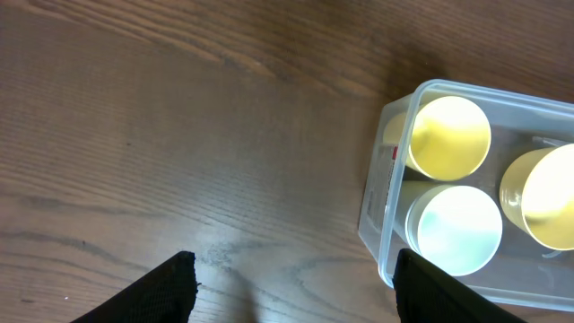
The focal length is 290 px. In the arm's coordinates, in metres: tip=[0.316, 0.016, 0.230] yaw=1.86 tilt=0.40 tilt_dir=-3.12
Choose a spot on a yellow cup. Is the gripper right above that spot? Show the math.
Yellow cup: pixel (536, 184)
Spot straight below the gripper: (265, 176)
Error right in the picture ≈ 0.302 m
Error up in the picture ≈ -0.004 m
Picture right, in the arm's axes = (cos(yaw), sin(yaw)) = (cos(1.86), sin(1.86)) = (-0.285, 0.958)
Picture up, in the arm's axes = (-sin(yaw), cos(yaw)) = (-0.958, -0.285)
Move = error right · picture right + error up · picture up = 0.302 · (-0.285, 0.958) + (-0.004) · (-0.958, -0.285) = (-0.082, 0.290) m
Goal = tip + move = (0.316, 0.016) + (-0.082, 0.290) = (0.234, 0.306) m
Length of the move = √((-0.082)² + 0.290²) = 0.301 m
Lined up (within 0.02 m)? 0.301 ≥ 0.02, so no
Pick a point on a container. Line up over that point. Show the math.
Container: pixel (525, 278)
Spot straight below the gripper: (265, 176)
Error right in the picture ≈ 0.339 m
Error up in the picture ≈ -0.135 m
Picture right, in the arm's axes = (cos(yaw), sin(yaw)) = (cos(1.86), sin(1.86)) = (-0.285, 0.958)
Picture up, in the arm's axes = (-sin(yaw), cos(yaw)) = (-0.958, -0.285)
Move = error right · picture right + error up · picture up = 0.339 · (-0.285, 0.958) + (-0.135) · (-0.958, -0.285) = (0.033, 0.363) m
Goal = tip + move = (0.316, 0.016) + (0.033, 0.363) = (0.349, 0.379) m
Length of the move = √(0.033² + 0.363²) = 0.364 m
Already lined up (within 0.02 m)? 0.364 ≥ 0.02, so no
